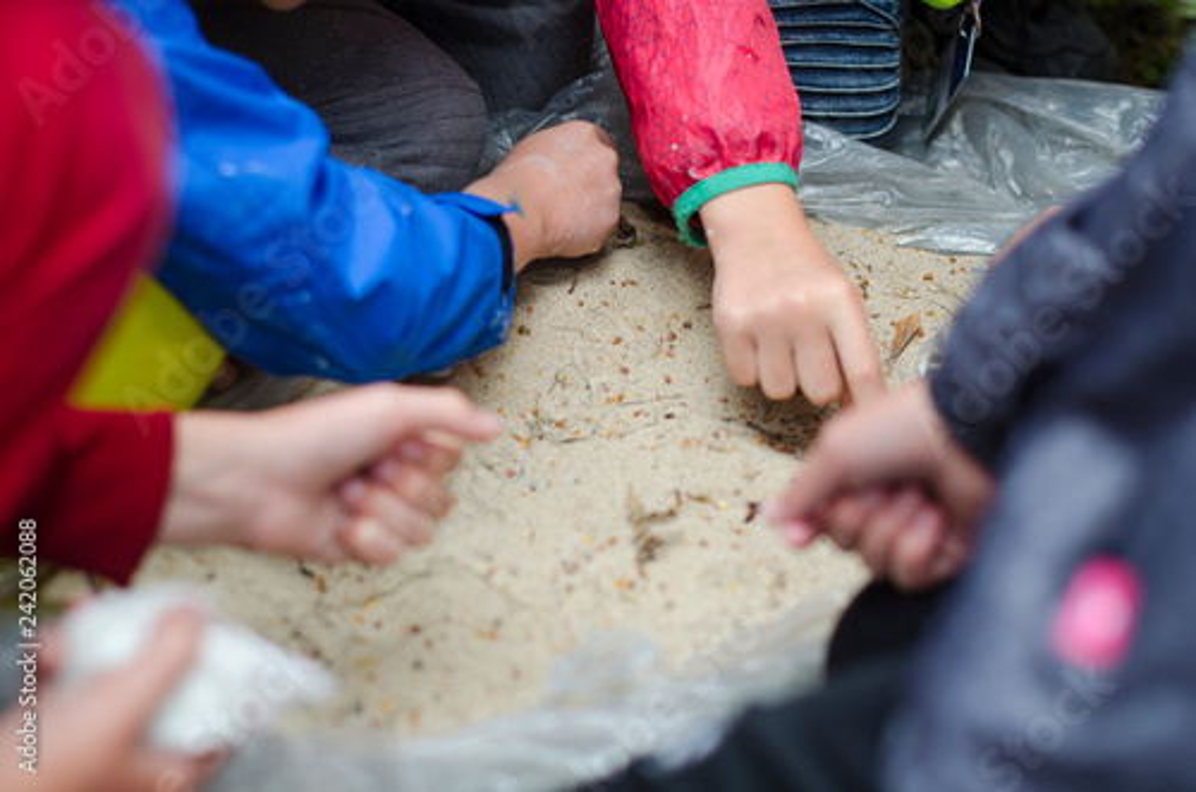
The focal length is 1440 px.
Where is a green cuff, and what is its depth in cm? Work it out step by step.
Position in the image: (723, 187)
Edges: (675, 218), (785, 163)
Size in the image = √((785 − 675)² + (218 − 163)²) = 123 px
Actual size ≈ 8.0 cm
Depth = focal length × actual size / size in the image = 1440 × 8.0 / 123 = 93.7 cm
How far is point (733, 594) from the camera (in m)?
0.818
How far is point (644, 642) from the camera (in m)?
0.793
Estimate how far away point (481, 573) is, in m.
0.835
